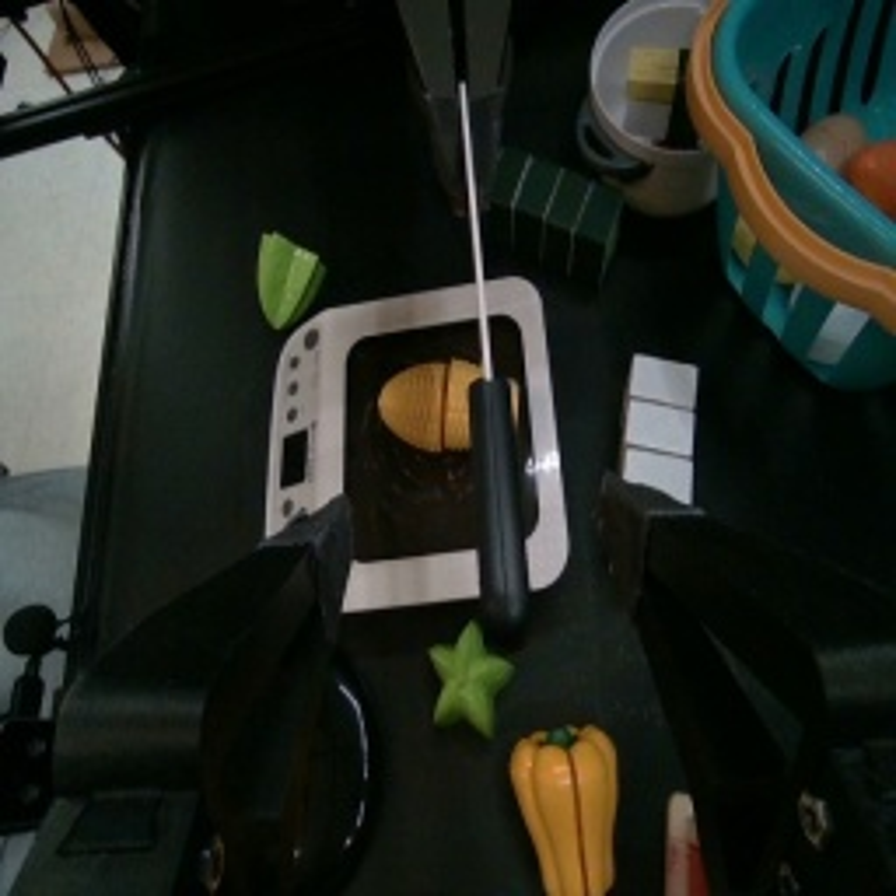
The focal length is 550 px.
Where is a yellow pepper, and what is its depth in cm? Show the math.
Position in the image: (565, 782)
Edge pixels: (523, 810), (614, 810)
Apparent size = 614 - 523 = 91 px
Physical size: about 4.3 cm
Distance from the camera = focal length * physical size / apparent size = 550 * 4.3 / 91 = 26.0 cm
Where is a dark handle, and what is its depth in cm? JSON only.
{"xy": [596, 148], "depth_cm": 37.1}
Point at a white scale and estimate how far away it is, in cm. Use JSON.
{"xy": [414, 530], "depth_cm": 31.7}
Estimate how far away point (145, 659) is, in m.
0.079
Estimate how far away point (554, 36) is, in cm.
46.5
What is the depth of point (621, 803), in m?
0.281
